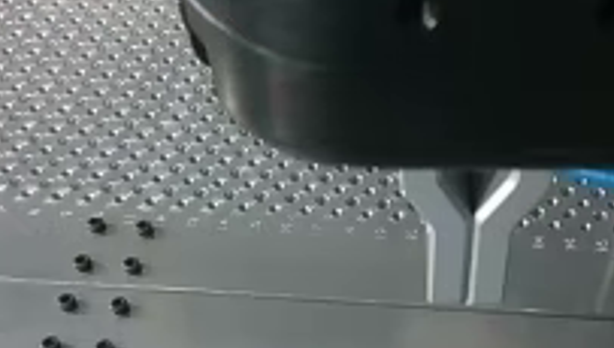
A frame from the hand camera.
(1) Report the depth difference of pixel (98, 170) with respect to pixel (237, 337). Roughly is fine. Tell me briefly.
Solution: Just about 10 cm.
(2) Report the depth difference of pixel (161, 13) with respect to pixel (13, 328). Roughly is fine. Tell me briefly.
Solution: Just about 20 cm.
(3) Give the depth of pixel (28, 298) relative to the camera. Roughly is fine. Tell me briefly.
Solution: 56 cm.
